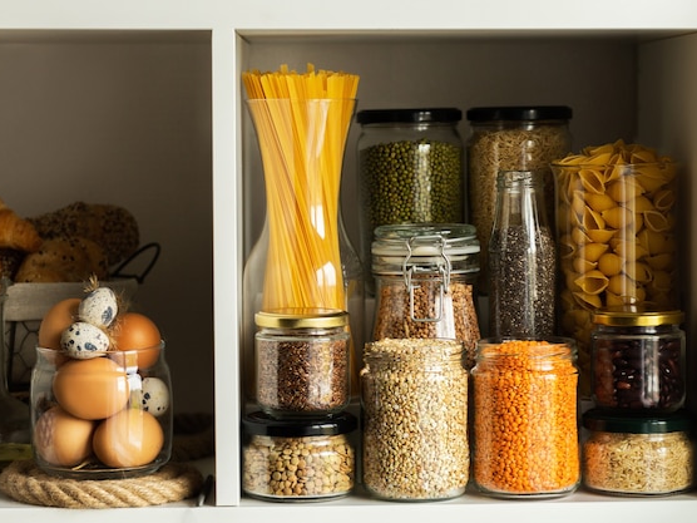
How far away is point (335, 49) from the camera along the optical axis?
61.8 inches

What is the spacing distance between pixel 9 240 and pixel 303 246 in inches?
15.4

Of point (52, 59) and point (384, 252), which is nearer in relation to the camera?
point (384, 252)

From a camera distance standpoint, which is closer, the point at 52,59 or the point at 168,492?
the point at 168,492

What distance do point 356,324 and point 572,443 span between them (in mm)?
295

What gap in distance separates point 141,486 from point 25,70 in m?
0.66

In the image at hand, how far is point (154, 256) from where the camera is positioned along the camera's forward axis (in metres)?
1.61

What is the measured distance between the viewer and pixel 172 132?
1608mm

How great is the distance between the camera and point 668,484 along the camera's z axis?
49.7 inches

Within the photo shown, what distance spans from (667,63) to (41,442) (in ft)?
2.85

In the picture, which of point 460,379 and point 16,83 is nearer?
point 460,379

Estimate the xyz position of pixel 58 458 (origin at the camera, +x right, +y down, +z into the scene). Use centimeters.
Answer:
(-32, 22, 126)

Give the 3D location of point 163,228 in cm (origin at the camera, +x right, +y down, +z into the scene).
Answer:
(-26, -5, 162)

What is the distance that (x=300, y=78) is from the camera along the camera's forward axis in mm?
1291

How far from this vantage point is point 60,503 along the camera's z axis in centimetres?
123

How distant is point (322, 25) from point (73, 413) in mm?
499

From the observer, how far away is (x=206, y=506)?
1.26 metres

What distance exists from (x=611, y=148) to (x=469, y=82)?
295 millimetres

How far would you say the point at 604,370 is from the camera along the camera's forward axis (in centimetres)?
128

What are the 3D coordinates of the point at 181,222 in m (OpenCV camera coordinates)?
(-0.24, -0.06, 1.62)

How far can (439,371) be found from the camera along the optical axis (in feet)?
4.04
